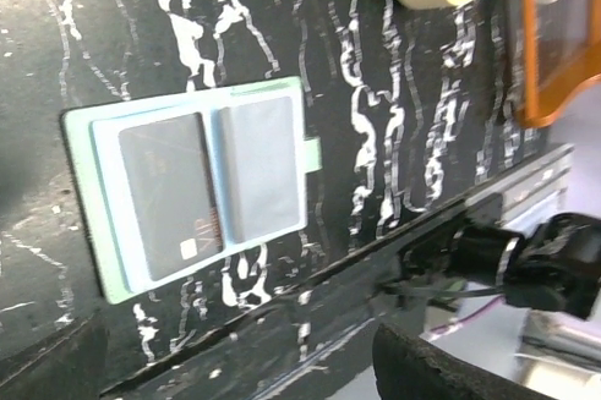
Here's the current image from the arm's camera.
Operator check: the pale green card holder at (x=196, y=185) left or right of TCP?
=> left
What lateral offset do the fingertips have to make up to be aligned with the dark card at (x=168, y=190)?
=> left 0.040 m
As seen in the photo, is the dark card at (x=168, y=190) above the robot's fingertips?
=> yes
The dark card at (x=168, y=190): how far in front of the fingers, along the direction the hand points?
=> 0.119 m
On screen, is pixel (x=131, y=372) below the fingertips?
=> yes
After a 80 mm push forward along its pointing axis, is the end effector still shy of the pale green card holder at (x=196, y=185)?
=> yes
